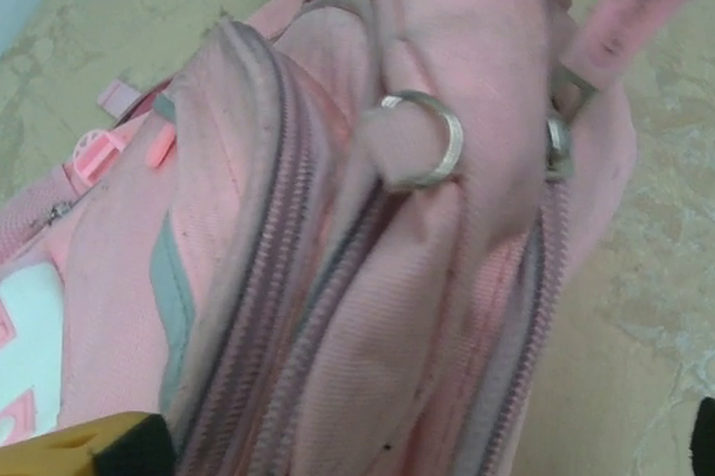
After a quarter turn to the left, which edge would the pink plastic buckle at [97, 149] be closer to, the top or bottom? Bottom
Would a small leftward step of the gripper, as seen by the wrist camera, shrink its side-to-side gap to the pink plastic buckle? Yes
